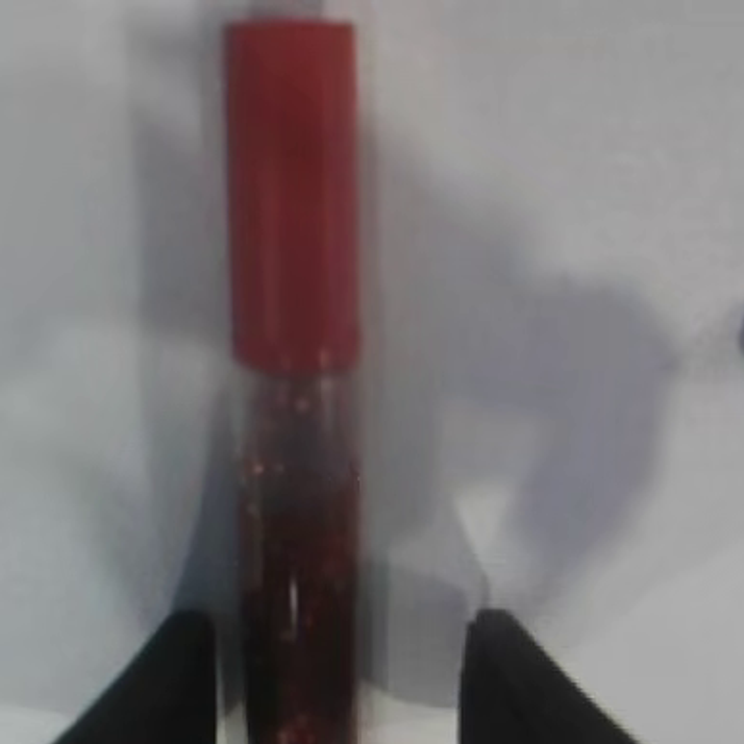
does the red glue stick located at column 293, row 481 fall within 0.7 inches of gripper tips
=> No
